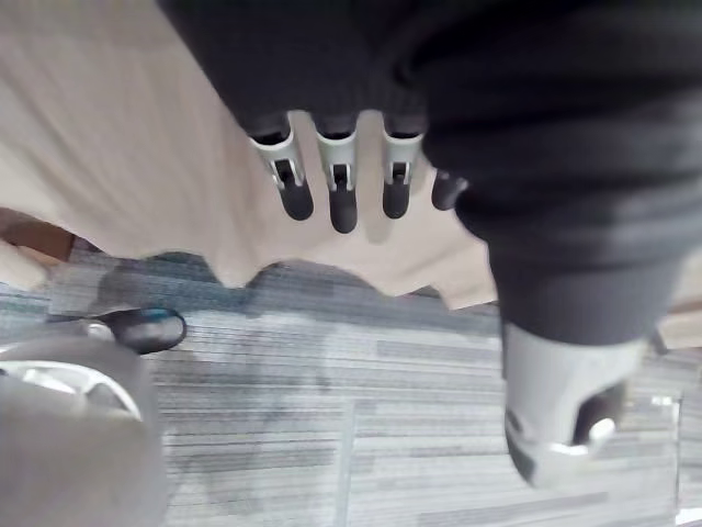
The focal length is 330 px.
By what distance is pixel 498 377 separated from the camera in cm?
81.5

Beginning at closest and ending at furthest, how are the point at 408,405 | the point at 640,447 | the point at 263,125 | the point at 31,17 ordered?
the point at 263,125, the point at 31,17, the point at 408,405, the point at 640,447

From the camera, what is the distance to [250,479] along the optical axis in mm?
553

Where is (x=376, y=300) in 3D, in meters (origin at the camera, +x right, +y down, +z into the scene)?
(0.036, 0.056, 0.698)

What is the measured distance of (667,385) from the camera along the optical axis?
3.399 feet

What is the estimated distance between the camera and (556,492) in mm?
843

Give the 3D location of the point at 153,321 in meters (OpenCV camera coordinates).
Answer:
(-0.324, 0.074, 0.521)

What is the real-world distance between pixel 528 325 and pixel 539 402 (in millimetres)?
19

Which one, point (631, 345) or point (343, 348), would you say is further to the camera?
point (343, 348)

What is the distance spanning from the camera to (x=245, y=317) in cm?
58.5

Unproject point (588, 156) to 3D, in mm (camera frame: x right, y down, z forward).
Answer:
(32, -16, 47)

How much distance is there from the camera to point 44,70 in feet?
0.466

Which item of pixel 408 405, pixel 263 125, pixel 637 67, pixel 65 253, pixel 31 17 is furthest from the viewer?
pixel 408 405

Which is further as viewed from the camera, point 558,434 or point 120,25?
point 120,25

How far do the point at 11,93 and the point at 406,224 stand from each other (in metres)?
0.215

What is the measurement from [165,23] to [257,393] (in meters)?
0.549

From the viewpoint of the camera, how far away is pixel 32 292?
0.487 meters

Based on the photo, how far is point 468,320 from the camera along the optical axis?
2.630 ft

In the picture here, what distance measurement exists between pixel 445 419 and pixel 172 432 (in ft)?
1.743

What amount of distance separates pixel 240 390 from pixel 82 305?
0.891 ft

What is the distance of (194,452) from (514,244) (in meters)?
0.623

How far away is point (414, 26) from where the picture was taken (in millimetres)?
52
